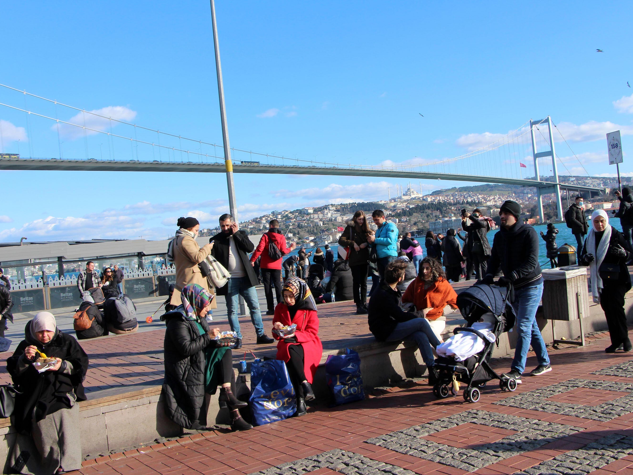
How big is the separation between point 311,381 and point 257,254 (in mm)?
3597

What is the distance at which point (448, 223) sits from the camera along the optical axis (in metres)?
63.5

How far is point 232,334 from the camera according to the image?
15.8 ft

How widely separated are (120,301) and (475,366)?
19.7 feet

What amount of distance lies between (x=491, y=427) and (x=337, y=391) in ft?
5.07

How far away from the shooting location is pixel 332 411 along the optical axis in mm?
5045

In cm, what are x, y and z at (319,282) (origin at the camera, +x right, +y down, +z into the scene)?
(7, 103, 1259)

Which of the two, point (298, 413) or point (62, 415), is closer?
point (62, 415)

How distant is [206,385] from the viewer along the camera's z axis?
15.4ft

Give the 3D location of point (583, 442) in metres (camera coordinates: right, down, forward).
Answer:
(1.78, 1.36, 3.57)

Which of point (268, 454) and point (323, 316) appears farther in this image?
point (323, 316)

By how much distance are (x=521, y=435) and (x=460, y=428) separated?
1.61 ft

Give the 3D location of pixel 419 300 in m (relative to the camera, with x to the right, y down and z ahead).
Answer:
(1.20, 0.74, 6.28)

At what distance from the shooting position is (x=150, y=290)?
2163 centimetres

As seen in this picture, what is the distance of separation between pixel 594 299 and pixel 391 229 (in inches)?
113

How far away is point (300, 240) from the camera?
55.4 m

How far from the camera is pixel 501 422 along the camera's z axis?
13.6 feet

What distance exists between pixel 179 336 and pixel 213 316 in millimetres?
7101

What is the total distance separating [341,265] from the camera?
1179 centimetres

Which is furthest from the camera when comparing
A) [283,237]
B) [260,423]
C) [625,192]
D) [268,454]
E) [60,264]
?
[60,264]

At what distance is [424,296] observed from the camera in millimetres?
6236

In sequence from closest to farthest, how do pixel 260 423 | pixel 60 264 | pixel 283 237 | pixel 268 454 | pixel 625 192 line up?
pixel 268 454 → pixel 260 423 → pixel 283 237 → pixel 625 192 → pixel 60 264
